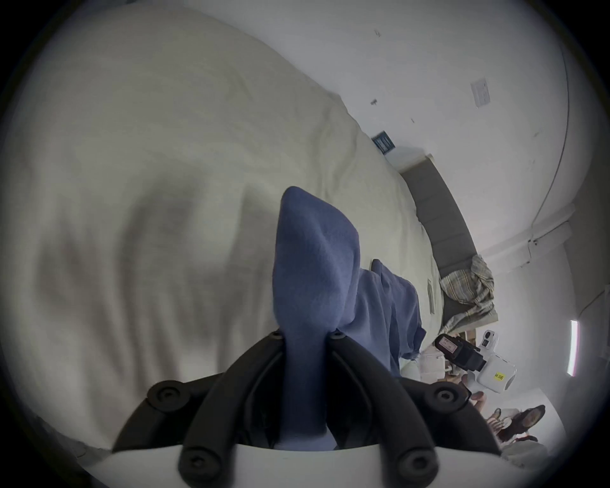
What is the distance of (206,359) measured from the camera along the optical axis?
9.6 cm

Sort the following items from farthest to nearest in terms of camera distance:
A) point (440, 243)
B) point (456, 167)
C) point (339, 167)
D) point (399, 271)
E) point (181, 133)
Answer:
1. point (456, 167)
2. point (440, 243)
3. point (399, 271)
4. point (339, 167)
5. point (181, 133)

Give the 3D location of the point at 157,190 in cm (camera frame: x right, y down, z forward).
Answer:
(-11.1, -4.1, 10.3)

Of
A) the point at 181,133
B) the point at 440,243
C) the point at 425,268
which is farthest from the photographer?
the point at 440,243

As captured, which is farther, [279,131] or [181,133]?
[279,131]

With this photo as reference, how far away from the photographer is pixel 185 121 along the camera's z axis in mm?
129

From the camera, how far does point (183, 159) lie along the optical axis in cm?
12.3

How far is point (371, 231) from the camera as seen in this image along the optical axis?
36.6cm

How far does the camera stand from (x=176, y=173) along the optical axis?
117mm

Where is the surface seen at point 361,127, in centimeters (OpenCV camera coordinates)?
(36.7, -76.2, 99.0)

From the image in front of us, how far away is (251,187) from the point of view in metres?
0.171

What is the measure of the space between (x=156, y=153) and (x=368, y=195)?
43.0 centimetres

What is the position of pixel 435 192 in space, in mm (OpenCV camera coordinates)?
(858, -344, 963)

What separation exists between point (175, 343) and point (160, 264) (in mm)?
53

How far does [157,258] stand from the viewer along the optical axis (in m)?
0.095

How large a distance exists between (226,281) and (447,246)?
1120 millimetres

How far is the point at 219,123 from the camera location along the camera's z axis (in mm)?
160

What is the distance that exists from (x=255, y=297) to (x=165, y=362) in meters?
0.087

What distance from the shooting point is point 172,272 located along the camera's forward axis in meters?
0.100

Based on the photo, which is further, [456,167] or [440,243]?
[456,167]

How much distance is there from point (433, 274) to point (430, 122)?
1023 millimetres

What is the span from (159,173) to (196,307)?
0.107m

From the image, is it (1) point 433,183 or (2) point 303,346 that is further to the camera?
(1) point 433,183
